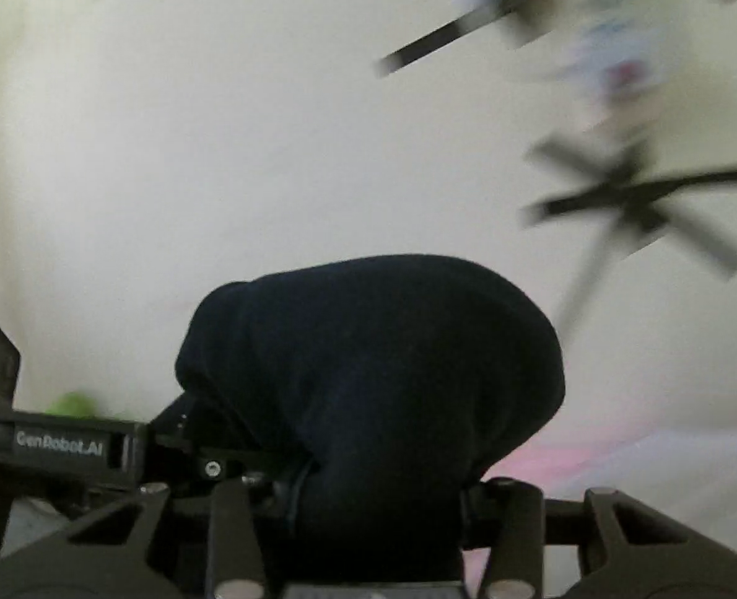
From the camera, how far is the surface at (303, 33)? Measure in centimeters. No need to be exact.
34 cm
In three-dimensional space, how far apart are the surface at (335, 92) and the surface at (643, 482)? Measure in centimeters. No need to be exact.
36 cm
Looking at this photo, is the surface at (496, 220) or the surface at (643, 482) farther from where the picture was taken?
the surface at (496, 220)
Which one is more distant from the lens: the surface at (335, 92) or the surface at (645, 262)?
the surface at (335, 92)
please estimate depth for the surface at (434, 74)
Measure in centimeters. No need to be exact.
31 cm
